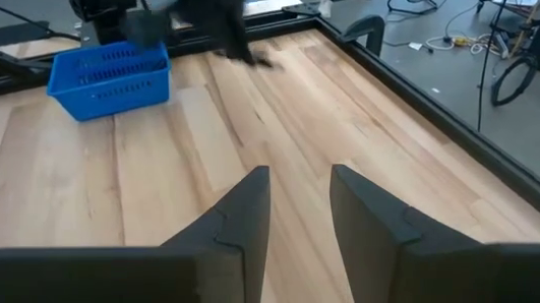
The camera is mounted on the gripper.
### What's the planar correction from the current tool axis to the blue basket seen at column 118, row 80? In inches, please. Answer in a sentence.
Move 8.1 inches left and 1.7 inches down.

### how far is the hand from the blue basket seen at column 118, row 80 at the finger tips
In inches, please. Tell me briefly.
My estimate: 15.0 inches.

